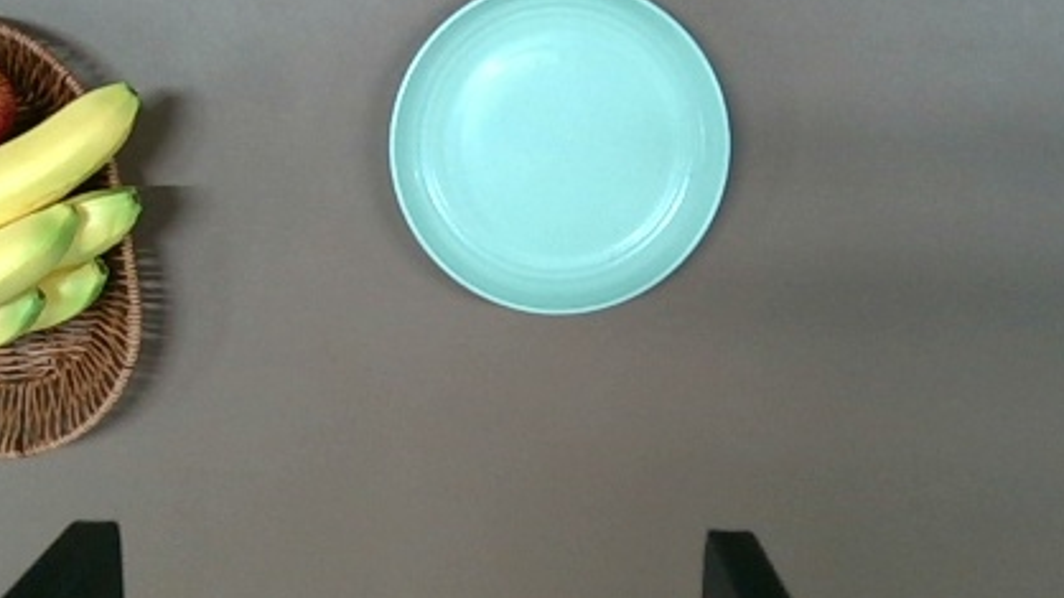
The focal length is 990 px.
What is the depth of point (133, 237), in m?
0.63
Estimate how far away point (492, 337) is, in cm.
62.8
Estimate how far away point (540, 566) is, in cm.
65.6
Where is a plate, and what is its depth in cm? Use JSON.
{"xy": [558, 148], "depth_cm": 59.8}
